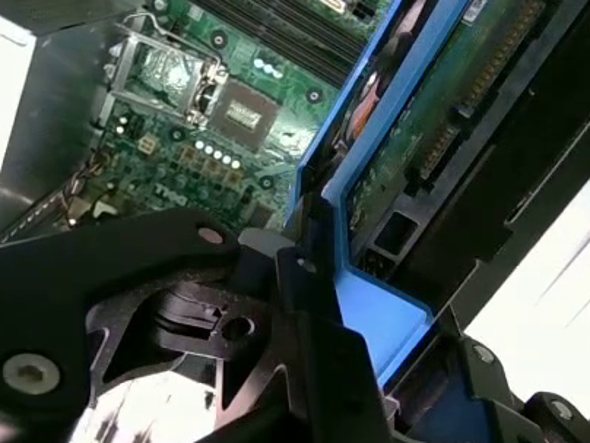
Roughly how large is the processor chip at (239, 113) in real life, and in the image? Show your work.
Actual span: about 4.1 cm
Endpoints: (218, 103), (269, 128)
Apparent span = sqrt((269 - 218)^2 + (128 - 103)^2) = 57 px
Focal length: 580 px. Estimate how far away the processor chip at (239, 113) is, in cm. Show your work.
Distance = focal length * actual span / apparent span = 580 * 4.1 / 57 = 41.7 cm
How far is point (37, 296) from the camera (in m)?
0.08
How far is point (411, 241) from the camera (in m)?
0.14
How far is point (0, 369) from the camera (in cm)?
6.5
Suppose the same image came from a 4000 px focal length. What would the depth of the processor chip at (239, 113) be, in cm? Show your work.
Distance = focal length * actual span / apparent span = 4000 * 4.1 / 57 = 287.7 cm
